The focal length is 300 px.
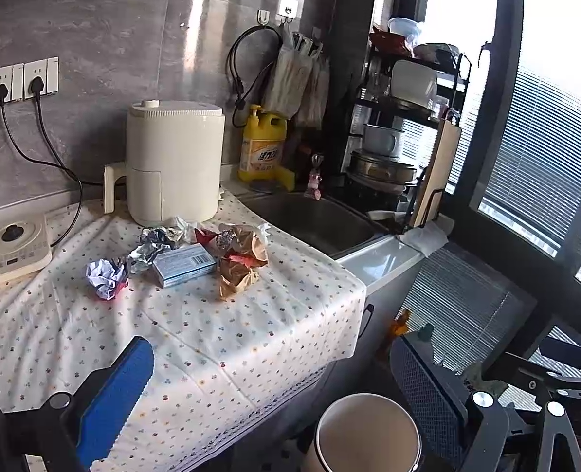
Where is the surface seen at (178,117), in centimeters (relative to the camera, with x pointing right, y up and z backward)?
(-20.2, 22.4, -49.7)

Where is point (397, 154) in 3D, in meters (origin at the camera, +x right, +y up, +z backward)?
(0.332, 0.256, -0.865)

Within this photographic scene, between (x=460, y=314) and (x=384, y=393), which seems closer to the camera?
(x=460, y=314)

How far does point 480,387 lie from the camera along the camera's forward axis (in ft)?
2.54

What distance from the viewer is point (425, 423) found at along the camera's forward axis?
0.08 metres

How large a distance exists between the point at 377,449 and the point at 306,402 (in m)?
0.27

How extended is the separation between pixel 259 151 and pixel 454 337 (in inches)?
37.17

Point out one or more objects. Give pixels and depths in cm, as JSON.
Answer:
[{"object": "flat blue box", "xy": [184, 264], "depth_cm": 47.7}, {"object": "round cream bin", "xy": [361, 449], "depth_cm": 62.8}, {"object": "crumpled white-and-blue paper ball", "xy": [105, 278], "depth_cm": 38.1}, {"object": "cream fryer", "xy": [173, 167], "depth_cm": 54.0}, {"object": "cloth", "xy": [222, 333], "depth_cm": 39.7}, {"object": "counter", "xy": [27, 333], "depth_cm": 29.1}]

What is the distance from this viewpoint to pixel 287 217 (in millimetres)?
951

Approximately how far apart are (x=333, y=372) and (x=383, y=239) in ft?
1.31

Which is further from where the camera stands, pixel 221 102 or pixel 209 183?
pixel 221 102

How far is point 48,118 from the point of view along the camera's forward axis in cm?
48.0

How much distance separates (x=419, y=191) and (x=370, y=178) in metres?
0.17

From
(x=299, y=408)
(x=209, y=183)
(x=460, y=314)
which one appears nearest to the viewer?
(x=209, y=183)

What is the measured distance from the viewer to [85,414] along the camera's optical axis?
0.183ft

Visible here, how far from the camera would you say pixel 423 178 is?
2.325ft

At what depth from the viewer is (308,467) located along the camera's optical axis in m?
0.51

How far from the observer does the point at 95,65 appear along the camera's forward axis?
50.4cm
